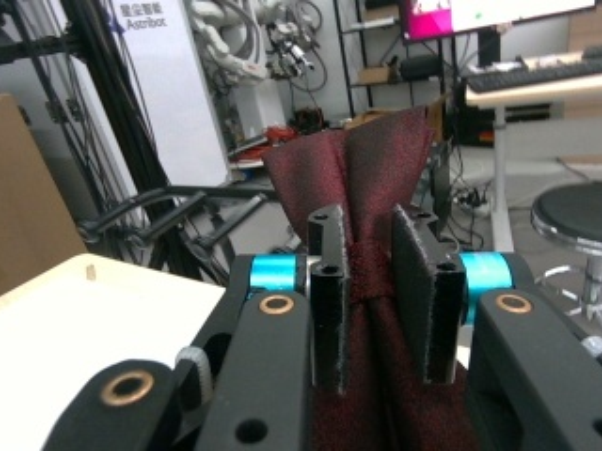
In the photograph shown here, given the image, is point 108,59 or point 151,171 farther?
point 151,171

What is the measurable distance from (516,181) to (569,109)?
0.46m

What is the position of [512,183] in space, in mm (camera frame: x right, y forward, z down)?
(1111, 2074, -222)

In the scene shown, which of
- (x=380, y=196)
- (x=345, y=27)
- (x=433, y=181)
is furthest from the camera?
(x=345, y=27)

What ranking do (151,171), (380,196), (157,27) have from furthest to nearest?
(157,27)
(151,171)
(380,196)

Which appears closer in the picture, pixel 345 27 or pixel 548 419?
pixel 548 419

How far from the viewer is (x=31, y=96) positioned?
82.67 inches

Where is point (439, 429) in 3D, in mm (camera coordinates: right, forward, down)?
(30, 86, 44)

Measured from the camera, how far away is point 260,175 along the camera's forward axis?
2.91 m

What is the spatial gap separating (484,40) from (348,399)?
5.411 feet

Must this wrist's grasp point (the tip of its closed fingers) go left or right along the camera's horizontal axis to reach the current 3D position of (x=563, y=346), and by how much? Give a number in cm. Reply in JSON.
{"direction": "right", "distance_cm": 2.2}

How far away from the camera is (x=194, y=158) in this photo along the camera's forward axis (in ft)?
7.80

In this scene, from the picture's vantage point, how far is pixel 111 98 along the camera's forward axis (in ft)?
4.21

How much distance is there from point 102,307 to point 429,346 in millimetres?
528

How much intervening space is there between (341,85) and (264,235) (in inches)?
63.69

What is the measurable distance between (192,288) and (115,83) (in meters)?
0.96

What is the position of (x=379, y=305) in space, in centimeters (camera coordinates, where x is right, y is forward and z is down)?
(2.1, 10.9, 2.2)

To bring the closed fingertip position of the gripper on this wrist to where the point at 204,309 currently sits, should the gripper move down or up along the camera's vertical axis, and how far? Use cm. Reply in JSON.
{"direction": "down", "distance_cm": 8.9}

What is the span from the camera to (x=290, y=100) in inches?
132.77

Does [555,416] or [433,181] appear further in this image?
[433,181]

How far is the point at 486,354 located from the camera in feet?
0.22

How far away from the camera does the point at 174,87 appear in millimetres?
2201

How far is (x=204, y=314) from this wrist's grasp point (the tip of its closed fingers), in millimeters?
386

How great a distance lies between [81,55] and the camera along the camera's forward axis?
1243 millimetres

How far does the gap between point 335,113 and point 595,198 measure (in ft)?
8.36

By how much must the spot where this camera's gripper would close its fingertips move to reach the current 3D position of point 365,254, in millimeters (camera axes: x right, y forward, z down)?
(4, 12, 3)

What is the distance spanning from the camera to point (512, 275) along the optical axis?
0.08 m
